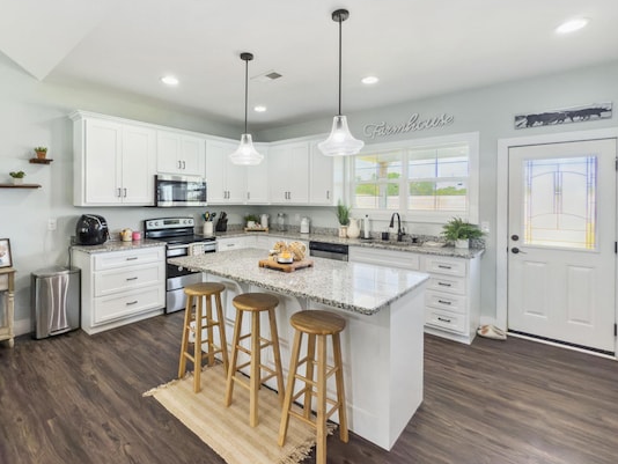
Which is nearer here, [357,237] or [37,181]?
[37,181]

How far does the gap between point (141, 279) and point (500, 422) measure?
3662 millimetres

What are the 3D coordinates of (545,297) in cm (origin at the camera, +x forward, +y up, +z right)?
(359, -69, 242)

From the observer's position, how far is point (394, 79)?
359cm

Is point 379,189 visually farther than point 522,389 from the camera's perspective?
Yes

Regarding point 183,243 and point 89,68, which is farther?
point 183,243

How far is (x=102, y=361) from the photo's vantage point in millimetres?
2853

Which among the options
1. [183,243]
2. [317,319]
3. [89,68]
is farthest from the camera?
[183,243]

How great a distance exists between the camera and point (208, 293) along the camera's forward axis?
2.54 metres

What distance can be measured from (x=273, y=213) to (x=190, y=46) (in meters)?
3.42

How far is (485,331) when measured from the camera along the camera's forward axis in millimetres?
3708

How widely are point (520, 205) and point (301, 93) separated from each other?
2.71m

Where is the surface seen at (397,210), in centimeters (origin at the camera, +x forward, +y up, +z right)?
(453, 28, 116)

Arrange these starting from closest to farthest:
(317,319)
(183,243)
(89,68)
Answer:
(317,319) < (89,68) < (183,243)

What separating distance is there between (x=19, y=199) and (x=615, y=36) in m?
5.54

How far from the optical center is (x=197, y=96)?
4066 mm

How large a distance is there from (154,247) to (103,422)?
223 centimetres

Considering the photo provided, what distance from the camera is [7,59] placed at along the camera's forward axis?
3.20m

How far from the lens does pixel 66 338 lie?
3.31 m

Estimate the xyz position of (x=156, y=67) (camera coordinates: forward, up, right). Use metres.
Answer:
(3.19, 1.59, -1.48)

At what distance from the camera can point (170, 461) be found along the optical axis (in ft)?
5.84

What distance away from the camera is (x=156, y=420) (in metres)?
2.10

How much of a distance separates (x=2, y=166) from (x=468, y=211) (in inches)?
198
